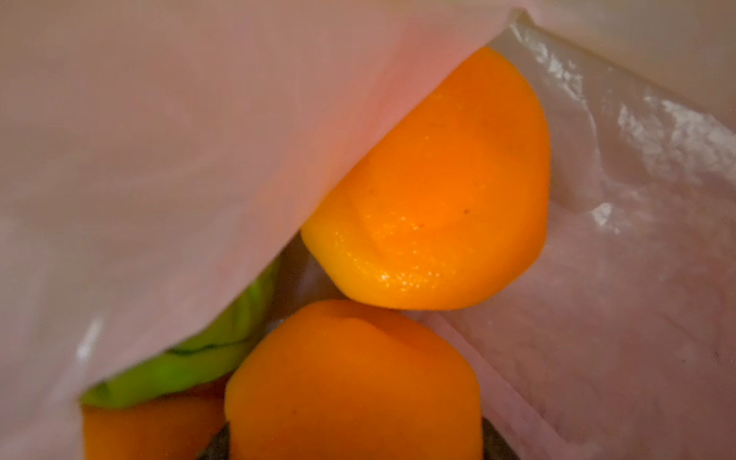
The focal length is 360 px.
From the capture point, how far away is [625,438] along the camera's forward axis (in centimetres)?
11.7

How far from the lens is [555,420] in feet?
0.39

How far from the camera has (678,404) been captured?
0.386ft

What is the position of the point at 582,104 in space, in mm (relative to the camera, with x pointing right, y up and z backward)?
(81, 44, -138)

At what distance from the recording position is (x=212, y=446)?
75mm

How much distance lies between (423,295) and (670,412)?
100mm

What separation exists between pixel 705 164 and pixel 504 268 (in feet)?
0.34

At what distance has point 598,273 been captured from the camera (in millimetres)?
127

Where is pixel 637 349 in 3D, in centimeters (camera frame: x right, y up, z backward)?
(9.0, -3.8, -12.1)

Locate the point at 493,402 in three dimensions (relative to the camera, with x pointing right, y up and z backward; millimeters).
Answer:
(42, -55, -121)

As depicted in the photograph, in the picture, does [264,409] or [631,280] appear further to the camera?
[631,280]

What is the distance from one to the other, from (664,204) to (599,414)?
0.07 metres

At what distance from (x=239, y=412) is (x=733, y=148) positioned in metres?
0.18

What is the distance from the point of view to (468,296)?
8.5cm

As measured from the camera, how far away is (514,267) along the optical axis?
0.283ft

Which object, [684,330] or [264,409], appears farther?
[684,330]

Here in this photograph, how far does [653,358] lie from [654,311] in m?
0.01

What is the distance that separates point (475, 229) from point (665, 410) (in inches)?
3.85

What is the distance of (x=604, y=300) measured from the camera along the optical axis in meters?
0.12

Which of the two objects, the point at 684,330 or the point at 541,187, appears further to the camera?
the point at 684,330

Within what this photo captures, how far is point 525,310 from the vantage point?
12.6 cm
